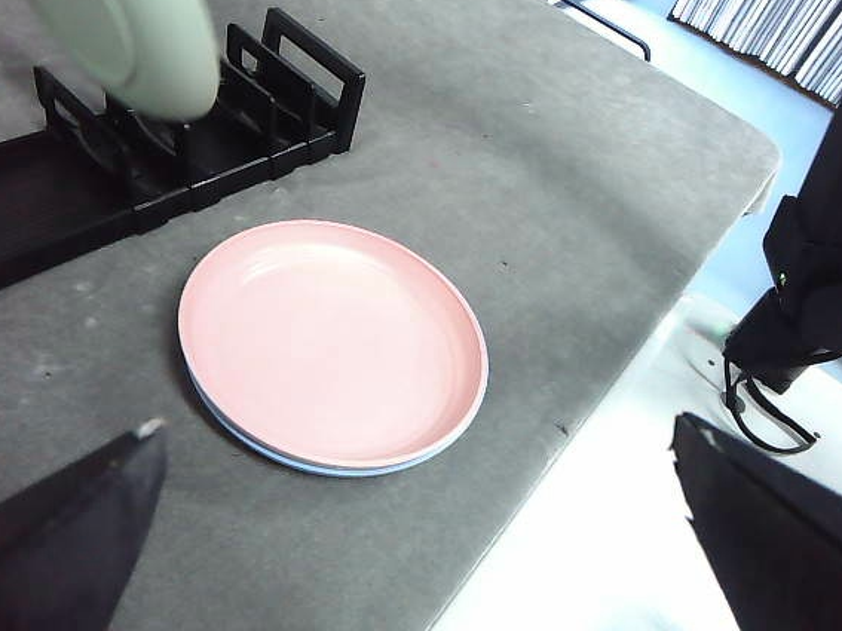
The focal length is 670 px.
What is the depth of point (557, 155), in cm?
73.0
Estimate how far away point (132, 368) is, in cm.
42.0
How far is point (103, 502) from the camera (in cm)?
10.2
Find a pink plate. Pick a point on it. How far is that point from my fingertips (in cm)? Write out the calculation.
Where the fingertips would meet: pixel (426, 437), depth ≈ 12.3 cm
Pink plate: pixel (331, 345), depth ≈ 46.3 cm
Ahead = object depth − fingertip depth = 46.3 − 12.3 = 34.0 cm
Right of the fingertips ≈ -6.3 cm
Down from the fingertips ≈ 1.8 cm
Straight-line distance = √(ahead² + right² + down²) = √(34.0² + (-6.3)² + 1.8²) = 34.6 cm
